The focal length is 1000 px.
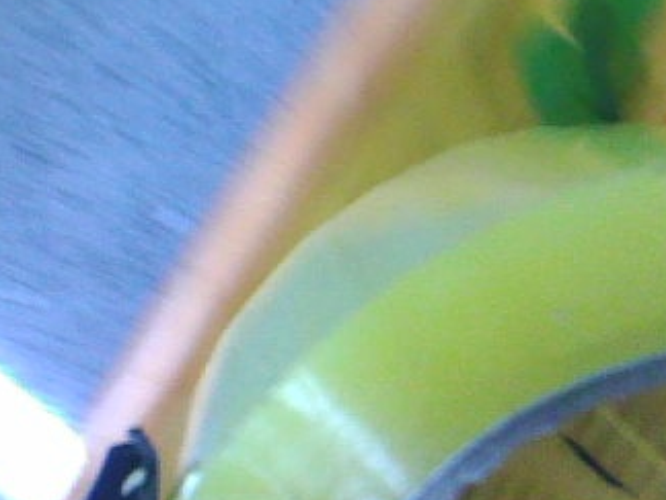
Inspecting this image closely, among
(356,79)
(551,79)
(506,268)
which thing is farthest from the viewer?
(551,79)

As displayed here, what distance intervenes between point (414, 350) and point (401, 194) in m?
0.032

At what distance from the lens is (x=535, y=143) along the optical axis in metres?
0.184

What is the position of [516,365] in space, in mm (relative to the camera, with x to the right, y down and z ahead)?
(13, 8, 75)

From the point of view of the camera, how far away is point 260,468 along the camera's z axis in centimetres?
7.9

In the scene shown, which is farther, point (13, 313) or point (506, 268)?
point (13, 313)

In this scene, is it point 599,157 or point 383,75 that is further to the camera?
point 383,75

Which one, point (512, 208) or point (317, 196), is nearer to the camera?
point (512, 208)

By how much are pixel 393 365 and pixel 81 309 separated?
0.168 meters

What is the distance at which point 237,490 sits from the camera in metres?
0.079

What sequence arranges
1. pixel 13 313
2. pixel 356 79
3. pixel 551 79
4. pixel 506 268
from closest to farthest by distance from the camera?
pixel 506 268 < pixel 356 79 < pixel 551 79 < pixel 13 313

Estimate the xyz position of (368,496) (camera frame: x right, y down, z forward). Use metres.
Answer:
(0.003, 0.019, 0.079)

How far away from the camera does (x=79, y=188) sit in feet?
0.765

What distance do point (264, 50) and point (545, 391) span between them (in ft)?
0.566

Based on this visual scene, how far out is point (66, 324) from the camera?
231 millimetres

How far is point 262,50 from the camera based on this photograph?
0.770 feet

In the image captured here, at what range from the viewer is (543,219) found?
0.076 metres

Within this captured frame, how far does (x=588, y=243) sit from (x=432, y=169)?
107 millimetres

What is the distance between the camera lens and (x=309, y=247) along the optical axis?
4.09 inches

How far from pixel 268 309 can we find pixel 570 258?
31 mm

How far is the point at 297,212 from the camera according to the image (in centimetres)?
17.2

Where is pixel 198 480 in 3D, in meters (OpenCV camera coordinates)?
(-0.011, 0.018, 0.080)
